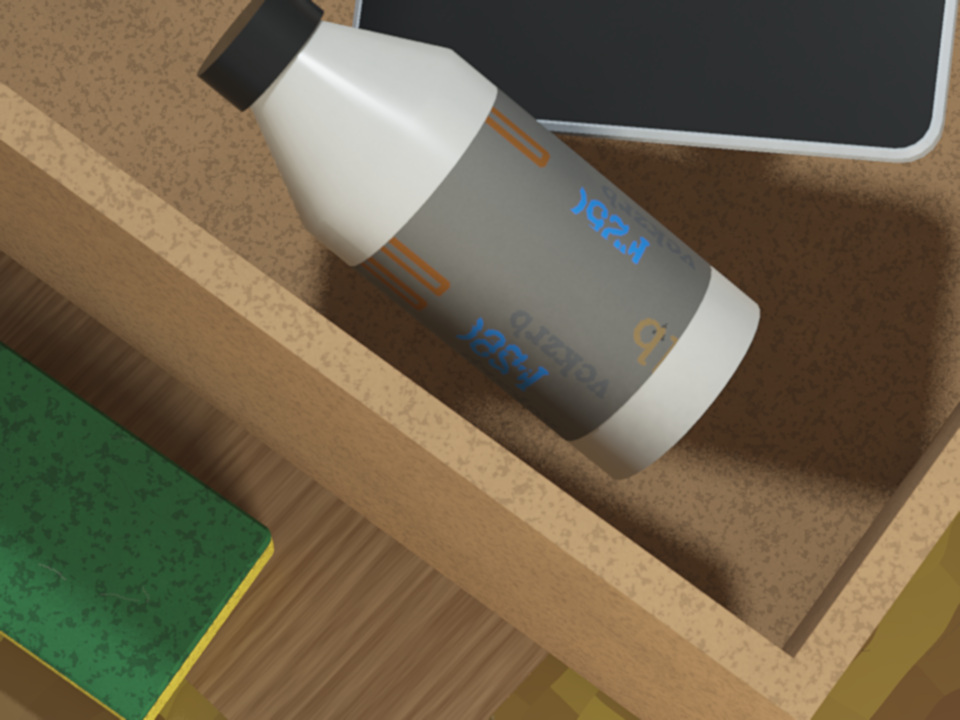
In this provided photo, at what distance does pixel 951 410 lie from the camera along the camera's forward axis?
935 mm

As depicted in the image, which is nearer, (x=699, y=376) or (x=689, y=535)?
(x=699, y=376)

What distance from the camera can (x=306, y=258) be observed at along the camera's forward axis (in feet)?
3.08

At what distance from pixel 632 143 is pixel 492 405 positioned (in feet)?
0.27

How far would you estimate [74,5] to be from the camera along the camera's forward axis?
0.95m

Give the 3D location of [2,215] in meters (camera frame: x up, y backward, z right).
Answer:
(0.037, -0.878, -0.122)

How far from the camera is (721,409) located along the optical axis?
93.3 centimetres

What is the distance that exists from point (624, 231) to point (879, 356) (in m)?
0.17

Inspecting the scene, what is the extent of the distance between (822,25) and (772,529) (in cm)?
17.9

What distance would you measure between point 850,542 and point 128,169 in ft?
0.72

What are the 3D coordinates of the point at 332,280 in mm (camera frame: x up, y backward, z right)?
(22, -938, -40)

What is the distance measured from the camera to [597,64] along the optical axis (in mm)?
809

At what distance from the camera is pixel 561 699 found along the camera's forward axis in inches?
36.25

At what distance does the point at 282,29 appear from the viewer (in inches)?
30.41

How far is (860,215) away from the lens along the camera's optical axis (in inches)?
37.21

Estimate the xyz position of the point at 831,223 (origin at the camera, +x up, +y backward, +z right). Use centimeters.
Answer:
(3.7, -94.4, 9.6)

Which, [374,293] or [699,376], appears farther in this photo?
[374,293]

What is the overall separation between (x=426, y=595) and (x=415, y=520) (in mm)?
60

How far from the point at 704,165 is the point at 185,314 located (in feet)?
0.62

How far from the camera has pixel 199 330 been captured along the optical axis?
2.715 feet
